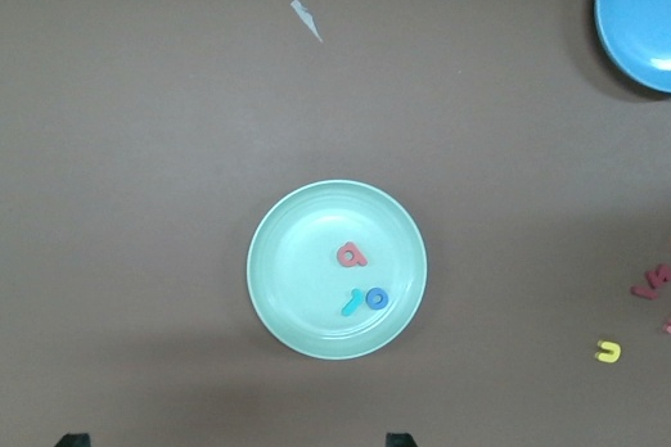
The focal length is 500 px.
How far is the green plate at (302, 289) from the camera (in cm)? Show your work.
Real size ≈ 19.6 cm
Edges: (336, 180), (336, 359)
Size in the image = 359 − 180 = 179 px
Depth = focal length × real size ÷ size in the image = 500 × 19.6 ÷ 179 = 54.7 cm
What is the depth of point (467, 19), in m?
0.553
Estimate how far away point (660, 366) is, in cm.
58.9
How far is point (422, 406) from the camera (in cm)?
58.3
